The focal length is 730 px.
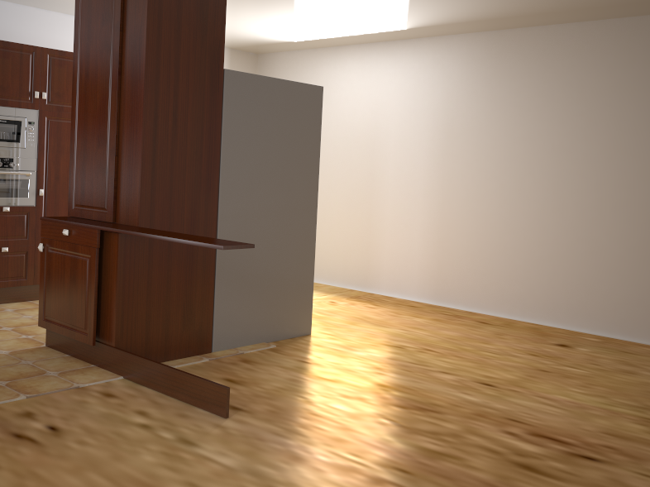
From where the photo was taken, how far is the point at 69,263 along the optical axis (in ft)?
13.8

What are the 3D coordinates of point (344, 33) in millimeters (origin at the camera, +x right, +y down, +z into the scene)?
(181, -1949, 6688)

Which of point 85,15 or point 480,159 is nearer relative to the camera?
point 85,15

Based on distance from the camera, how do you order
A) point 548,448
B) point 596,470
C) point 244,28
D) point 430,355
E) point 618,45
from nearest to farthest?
1. point 596,470
2. point 548,448
3. point 430,355
4. point 618,45
5. point 244,28

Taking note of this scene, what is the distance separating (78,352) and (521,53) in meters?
4.21

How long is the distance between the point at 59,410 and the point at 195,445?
768 millimetres

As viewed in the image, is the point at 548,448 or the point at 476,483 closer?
the point at 476,483

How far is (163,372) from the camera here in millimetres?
3726

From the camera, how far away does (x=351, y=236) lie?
738 cm

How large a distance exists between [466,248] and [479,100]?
1.31 m

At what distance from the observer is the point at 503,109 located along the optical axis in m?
6.22

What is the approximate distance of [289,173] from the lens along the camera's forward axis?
4920 millimetres

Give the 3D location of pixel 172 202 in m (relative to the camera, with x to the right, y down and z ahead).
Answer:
(-0.88, -0.24, 4.21)

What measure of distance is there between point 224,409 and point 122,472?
0.70 m

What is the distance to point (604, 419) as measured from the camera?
146 inches

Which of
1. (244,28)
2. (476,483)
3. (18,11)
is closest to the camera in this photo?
(476,483)

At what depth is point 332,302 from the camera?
259 inches

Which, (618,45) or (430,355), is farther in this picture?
(618,45)

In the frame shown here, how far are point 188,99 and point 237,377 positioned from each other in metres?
1.61

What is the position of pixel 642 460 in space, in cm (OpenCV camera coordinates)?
(136, 92, 319)

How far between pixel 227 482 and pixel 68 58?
14.1 feet

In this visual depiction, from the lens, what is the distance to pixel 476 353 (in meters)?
4.95

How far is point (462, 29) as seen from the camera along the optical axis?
20.5 feet
